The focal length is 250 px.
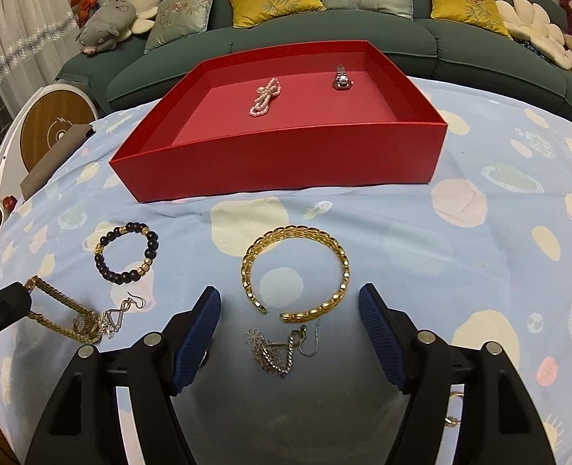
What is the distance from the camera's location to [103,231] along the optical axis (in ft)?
0.61

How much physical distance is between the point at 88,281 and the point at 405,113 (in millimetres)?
304

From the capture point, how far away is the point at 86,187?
0.24 metres

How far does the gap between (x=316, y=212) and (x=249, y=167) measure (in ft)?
0.17

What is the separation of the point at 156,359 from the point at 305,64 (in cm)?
36.2

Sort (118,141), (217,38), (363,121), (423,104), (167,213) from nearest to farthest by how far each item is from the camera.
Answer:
(423,104) < (167,213) < (363,121) < (118,141) < (217,38)

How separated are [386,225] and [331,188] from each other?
4.7 centimetres

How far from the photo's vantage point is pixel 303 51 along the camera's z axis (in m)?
0.28

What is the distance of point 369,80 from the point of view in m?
0.27

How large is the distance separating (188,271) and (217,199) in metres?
0.06

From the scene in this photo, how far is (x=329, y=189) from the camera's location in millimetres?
168

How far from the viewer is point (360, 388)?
97 mm

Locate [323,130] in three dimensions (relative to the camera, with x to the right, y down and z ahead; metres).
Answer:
(0.021, -0.057, 0.131)

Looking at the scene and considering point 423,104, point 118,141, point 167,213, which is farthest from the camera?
point 118,141

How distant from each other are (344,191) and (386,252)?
0.175 ft

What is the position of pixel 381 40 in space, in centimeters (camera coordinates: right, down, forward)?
(30.2, -59.9, 57.6)

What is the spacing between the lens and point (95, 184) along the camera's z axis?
240 mm

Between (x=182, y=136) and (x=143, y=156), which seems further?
(x=182, y=136)

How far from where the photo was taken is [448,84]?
247mm

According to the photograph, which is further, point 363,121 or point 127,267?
point 363,121

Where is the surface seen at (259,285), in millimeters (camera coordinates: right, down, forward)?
(-14, 29, 137)

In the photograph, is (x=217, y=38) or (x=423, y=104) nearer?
(x=423, y=104)

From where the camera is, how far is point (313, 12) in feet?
2.49
